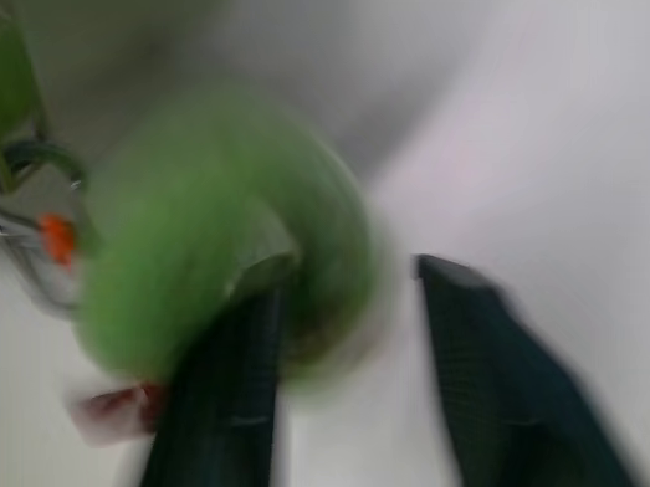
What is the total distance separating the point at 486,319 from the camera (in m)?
0.075

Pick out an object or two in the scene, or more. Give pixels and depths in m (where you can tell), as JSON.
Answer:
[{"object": "small metal clip", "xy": [18, 198]}, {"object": "plush ball", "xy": [224, 231], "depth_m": 0.085}]

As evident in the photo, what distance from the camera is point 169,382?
0.068m

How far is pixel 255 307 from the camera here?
0.258 feet

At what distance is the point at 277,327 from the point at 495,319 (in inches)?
1.31

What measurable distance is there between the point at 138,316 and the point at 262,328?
0.066ft

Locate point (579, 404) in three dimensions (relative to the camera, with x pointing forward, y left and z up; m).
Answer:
(0.067, -0.034, -0.021)

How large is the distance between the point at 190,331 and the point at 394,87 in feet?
0.384

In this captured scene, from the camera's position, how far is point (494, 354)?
7.0 cm

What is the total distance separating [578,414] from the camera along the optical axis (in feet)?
0.215

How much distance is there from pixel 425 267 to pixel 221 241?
3.8 cm

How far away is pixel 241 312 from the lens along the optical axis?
7.8 cm

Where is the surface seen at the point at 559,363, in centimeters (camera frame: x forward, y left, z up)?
(7.4, -3.4, -1.8)

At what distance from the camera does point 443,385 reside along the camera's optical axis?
86 mm

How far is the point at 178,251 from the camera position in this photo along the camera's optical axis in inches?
3.16
